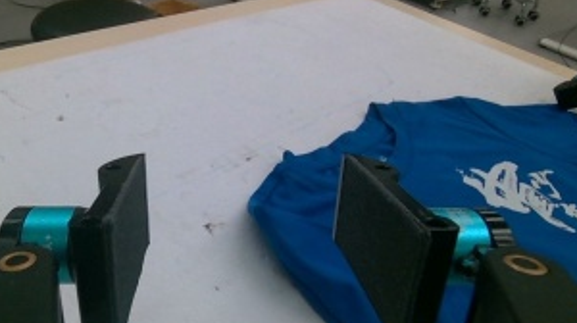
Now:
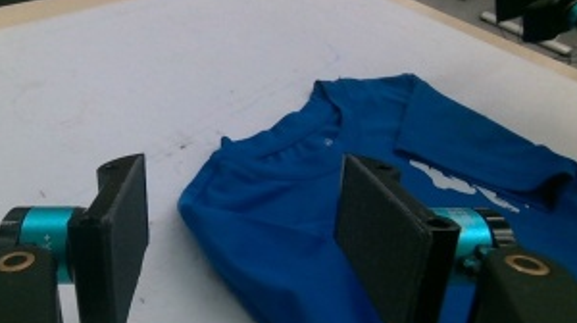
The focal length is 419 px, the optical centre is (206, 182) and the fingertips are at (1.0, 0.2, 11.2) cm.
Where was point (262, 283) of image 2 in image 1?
[327, 278]
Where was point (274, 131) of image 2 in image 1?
[331, 148]
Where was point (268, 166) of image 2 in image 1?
[326, 178]
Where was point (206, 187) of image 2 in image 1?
[271, 194]
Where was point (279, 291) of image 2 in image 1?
[342, 285]
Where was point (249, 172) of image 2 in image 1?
[309, 182]
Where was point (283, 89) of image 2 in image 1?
[339, 110]
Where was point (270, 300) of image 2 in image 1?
[333, 293]
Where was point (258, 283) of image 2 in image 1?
[323, 278]
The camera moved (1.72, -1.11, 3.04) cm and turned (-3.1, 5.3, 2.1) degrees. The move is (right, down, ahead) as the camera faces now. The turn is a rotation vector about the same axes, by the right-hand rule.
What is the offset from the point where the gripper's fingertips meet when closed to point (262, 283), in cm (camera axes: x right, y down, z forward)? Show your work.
Same point in image 1: (327, 278)
Lens distortion: small
Without the rotation = (327, 278) rotated by (3.1, -5.3, -2.1) degrees = (288, 249)
Parallax in y = 249 - 283 = -34 px
Pixels from centre = 249 - 182 = 67 px
Depth = (focal length · move down - pixels from centre · move ahead) / parallax = (419 · (-1.11) - 67 · 3.04) / (-34) = (-465.09 - 203.68) / (-34) = -668.77 / (-34) = 19.7 cm
Right of the camera = (x - centre x) · depth / focal length = (262 - 206) · 19.7 / 419 = 2.6 cm
Down from the camera = (y - centre y) · depth / focal length = (283 - 182) · 19.7 / 419 = 4.7 cm
From the fingertips = (right, down, depth) - fingertips = (2.6, 4.7, 19.7) - (1.0, 0.2, 11.2) = (1.6, 4.5, 8.5) cm
If I closed now, would that point be between the fingertips? no
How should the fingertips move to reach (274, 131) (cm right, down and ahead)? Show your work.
Same point in image 1: (331, 148)
Lens distortion: small
Without the rotation = (331, 148) rotated by (3.1, -5.3, -2.1) degrees = (289, 122)
Parallax in x = 289 - 274 = 15 px
Pixels from centre = 289 - 206 = 83 px
Depth = (focal length · move right - pixels from centre · move ahead) / parallax = (419 · 1.72 - 83 · 3.04) / 15 = (720.68 - 252.32) / 15 = 468.36 / 15 = 31.2 cm
Right of the camera = (x - centre x) · depth / focal length = (274 - 206) · 31.2 / 419 = 5.1 cm
Down from the camera = (y - centre y) · depth / focal length = (131 - 182) · 31.2 / 419 = -3.8 cm
From the fingertips = (right, down, depth) - fingertips = (5.1, -3.8, 31.2) - (1.0, 0.2, 11.2) = (4.1, -4.0, 20.0) cm
If I closed now, would that point be between the fingertips? no
